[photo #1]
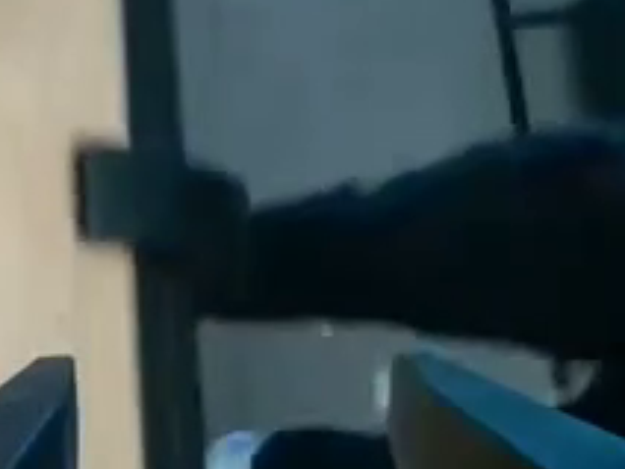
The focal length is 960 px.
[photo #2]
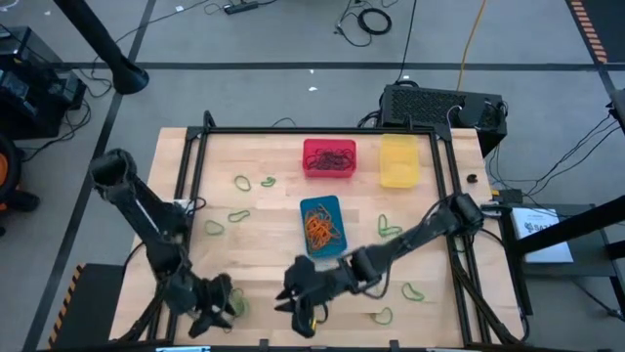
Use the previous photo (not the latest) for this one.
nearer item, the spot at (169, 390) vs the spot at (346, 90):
spot at (169, 390)
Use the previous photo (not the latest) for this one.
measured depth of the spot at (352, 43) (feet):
5.9
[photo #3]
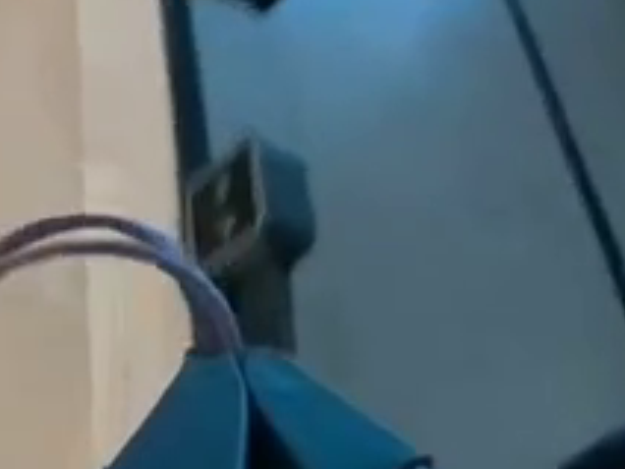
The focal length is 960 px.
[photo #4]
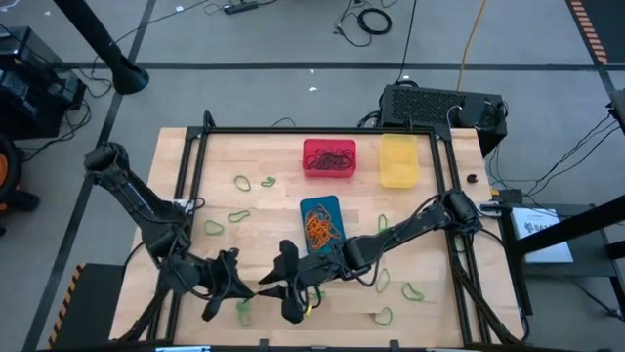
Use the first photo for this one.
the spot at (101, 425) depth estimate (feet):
0.7
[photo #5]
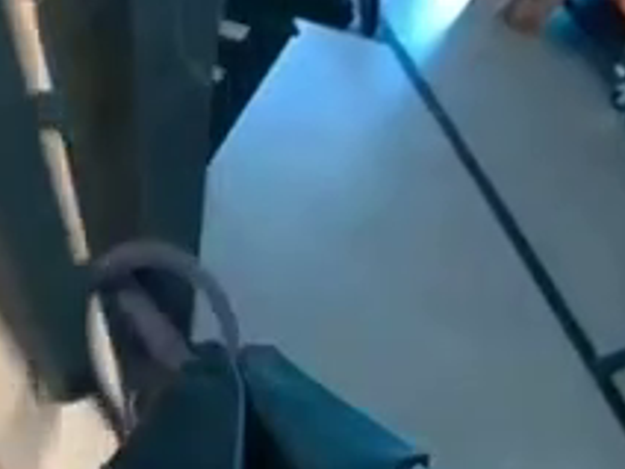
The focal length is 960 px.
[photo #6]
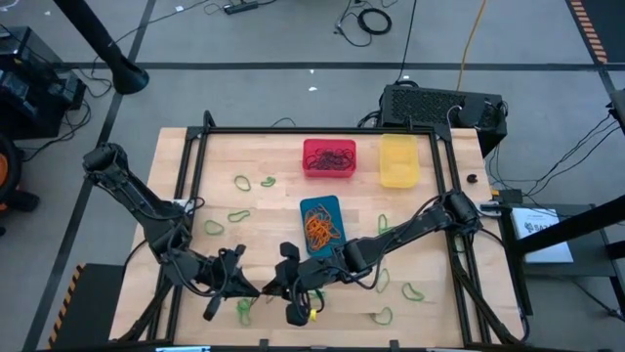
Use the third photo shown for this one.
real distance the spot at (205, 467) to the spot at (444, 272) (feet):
6.1
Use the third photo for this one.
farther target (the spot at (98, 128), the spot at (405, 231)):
spot at (405, 231)
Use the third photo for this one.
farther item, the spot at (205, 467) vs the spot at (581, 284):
spot at (581, 284)
